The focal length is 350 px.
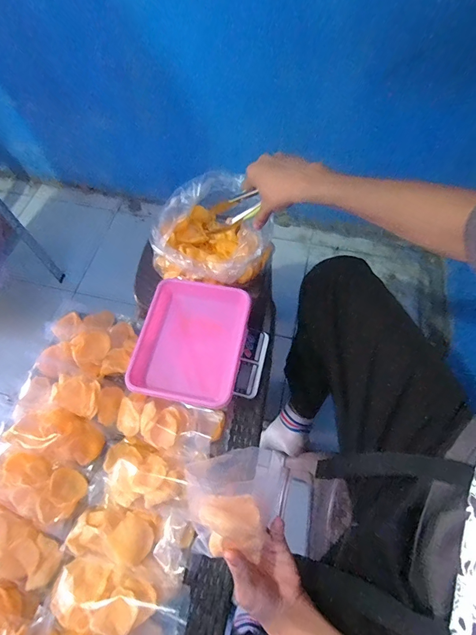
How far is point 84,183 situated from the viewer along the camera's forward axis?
1528mm

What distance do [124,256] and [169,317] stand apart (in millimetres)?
836

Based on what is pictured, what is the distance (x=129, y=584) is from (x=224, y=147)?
105.8 cm

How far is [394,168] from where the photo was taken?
2.638 ft

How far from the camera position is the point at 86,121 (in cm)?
120.8

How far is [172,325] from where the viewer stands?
0.64 m

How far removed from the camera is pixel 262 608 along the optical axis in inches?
15.12

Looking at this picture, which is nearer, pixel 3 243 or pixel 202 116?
pixel 202 116

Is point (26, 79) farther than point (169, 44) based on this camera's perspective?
Yes

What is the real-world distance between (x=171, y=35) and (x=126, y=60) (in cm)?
20.9

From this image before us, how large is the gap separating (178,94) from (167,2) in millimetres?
240

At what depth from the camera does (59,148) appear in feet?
4.56

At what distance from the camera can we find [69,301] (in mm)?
1326

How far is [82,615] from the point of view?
457mm

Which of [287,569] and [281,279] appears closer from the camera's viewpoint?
[287,569]

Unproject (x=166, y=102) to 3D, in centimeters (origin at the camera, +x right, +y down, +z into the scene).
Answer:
(-21.4, -64.0, 101.7)

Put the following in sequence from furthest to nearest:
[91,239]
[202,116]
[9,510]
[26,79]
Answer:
1. [91,239]
2. [26,79]
3. [202,116]
4. [9,510]

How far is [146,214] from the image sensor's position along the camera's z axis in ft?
4.80

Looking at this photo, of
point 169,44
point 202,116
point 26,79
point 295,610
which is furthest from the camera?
point 26,79

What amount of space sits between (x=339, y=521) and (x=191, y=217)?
25.30 inches

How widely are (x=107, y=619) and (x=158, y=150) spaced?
4.077 feet

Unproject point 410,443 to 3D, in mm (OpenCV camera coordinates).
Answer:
(228, 168, 469)

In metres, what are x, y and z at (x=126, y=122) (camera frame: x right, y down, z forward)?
(-0.376, -0.653, 1.144)
